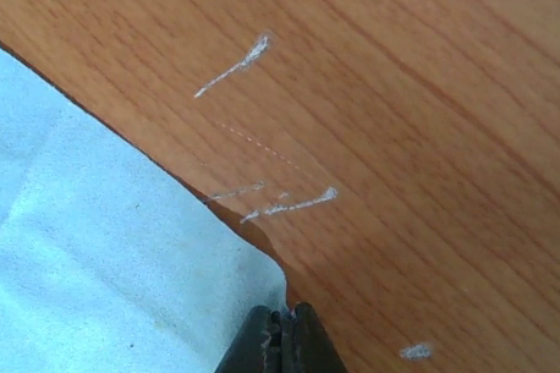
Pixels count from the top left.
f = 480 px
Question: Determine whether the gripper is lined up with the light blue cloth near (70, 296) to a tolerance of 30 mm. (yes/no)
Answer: No.

